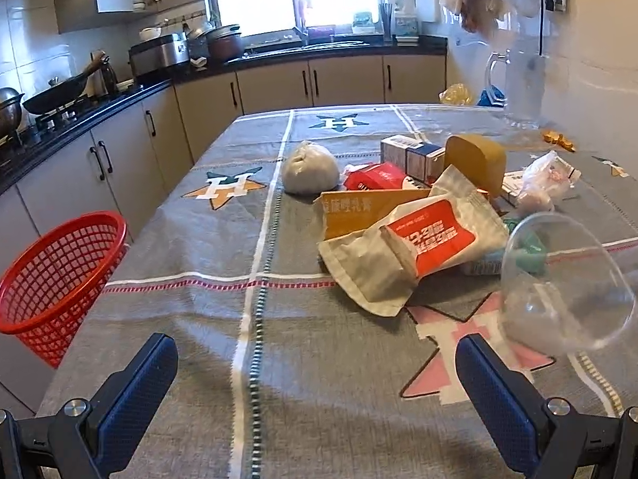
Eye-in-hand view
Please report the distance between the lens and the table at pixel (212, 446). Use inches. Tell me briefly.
5.4 inches.

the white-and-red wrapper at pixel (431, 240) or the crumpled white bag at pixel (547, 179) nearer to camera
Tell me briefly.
The white-and-red wrapper is closest.

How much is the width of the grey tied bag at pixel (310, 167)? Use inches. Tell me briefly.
That'd be about 2.4 inches.

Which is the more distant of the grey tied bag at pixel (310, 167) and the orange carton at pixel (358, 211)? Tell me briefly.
That would be the grey tied bag.

